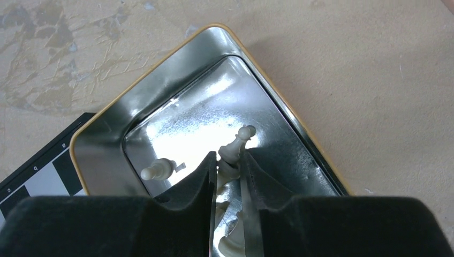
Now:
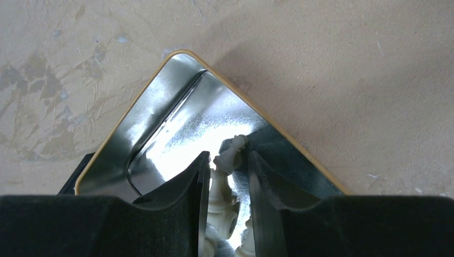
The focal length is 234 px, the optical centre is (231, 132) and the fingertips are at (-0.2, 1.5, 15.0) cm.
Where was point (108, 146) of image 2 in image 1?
[110, 110]
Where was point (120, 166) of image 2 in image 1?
[117, 132]
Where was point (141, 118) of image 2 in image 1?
[152, 88]
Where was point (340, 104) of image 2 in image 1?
[353, 116]
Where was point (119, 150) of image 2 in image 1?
[120, 116]
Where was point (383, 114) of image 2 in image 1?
[391, 134]
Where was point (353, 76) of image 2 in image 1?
[370, 92]
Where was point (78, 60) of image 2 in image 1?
[97, 17]
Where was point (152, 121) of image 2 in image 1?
[162, 93]
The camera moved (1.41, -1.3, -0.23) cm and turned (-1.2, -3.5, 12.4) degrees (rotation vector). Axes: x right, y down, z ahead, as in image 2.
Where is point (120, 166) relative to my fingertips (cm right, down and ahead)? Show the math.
Match in image 1: (117, 132)
Lens distortion: small
With the camera's turn undone = (117, 132) rotated by (1.2, 3.5, -12.4) degrees = (136, 149)
Disparity in y = 149 - 166 = -17 px
Pixels from centre = 149 - 132 = 17 px
Depth = (focal length * move down - pixels from centre * move ahead) / disparity = (234 * (-1.3) - 17 * (-0.23)) / (-17) = (-304.2 - (-3.91)) / (-17) = -300.29 / (-17) = 17.7 cm
Right of the camera = (x - centre x) * depth / focal length = (120 - 231) * 17.7 / 234 = -8.4 cm
Down from the camera = (y - centre y) * depth / focal length = (166 - 132) * 17.7 / 234 = 2.6 cm
From the fingertips = (right, down, depth) - fingertips = (-8.4, 2.6, 17.7) - (-0.2, 1.5, 15.0) = (-8.2, 1.1, 2.7) cm
Would the fingertips close on that exact spot? no
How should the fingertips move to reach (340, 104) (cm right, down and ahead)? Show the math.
Match in image 1: (353, 116)
Lens distortion: small
With the camera's turn undone = (353, 116) rotated by (1.2, 3.5, -12.4) degrees = (365, 82)
Disparity in x = 365 - 340 = 25 px
Pixels from centre = 365 - 231 = 134 px
Depth = (focal length * move right - pixels from centre * move ahead) / disparity = (234 * 1.41 - 134 * (-0.23)) / 25 = (329.94 - (-30.82)) / 25 = 360.76 / 25 = 14.4 cm
Right of the camera = (x - centre x) * depth / focal length = (340 - 231) * 14.4 / 234 = 6.7 cm
Down from the camera = (y - centre y) * depth / focal length = (104 - 132) * 14.4 / 234 = -1.7 cm
From the fingertips = (right, down, depth) - fingertips = (6.7, -1.7, 14.4) - (-0.2, 1.5, 15.0) = (6.9, -3.2, -0.6) cm
Would the fingertips close on that exact spot? no
